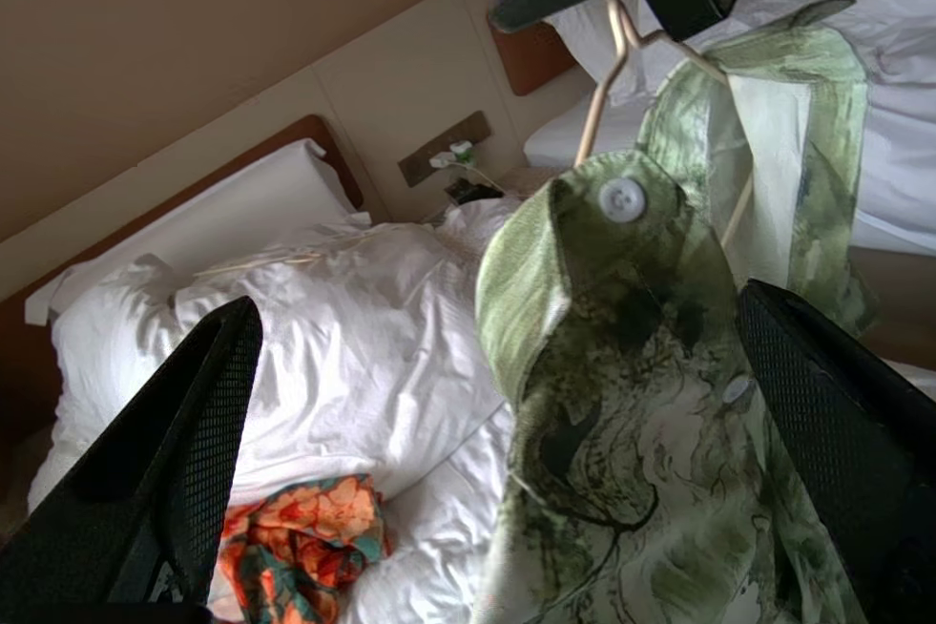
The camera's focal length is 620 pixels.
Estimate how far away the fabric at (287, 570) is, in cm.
81.3
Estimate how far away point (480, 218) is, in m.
1.35
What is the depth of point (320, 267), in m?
0.99
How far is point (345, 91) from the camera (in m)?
1.75
